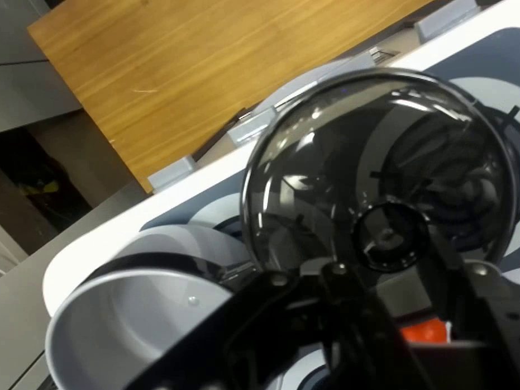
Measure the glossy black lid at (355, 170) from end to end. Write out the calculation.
Real span ~ 10.7 cm
Edge pixels: (247, 170), (511, 170)
Span in pixels = 511 - 247 = 264 px
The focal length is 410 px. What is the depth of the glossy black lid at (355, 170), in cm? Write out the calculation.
Depth = focal length * real span / span in pixels = 410 * 10.7 / 264 = 16.6 cm
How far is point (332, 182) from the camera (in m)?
0.166
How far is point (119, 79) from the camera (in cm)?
70.7
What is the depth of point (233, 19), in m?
0.661
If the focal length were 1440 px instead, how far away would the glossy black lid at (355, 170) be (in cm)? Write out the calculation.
Depth = focal length * real span / span in pixels = 1440 * 10.7 / 264 = 58.4 cm
